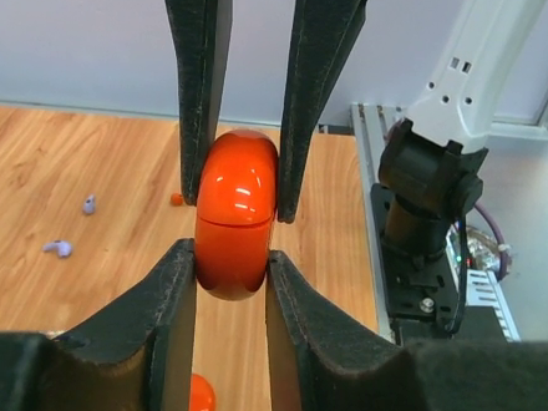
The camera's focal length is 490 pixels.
### will need to grip the orange-red charging case, how wide is it
In inches, please.
0.8 in

### distance camera the orange-red charging case
In inches, please.
4.8 in

### What would a ruler say the orange-red charging case is, lengthwise? In inches, please.
1.8 in

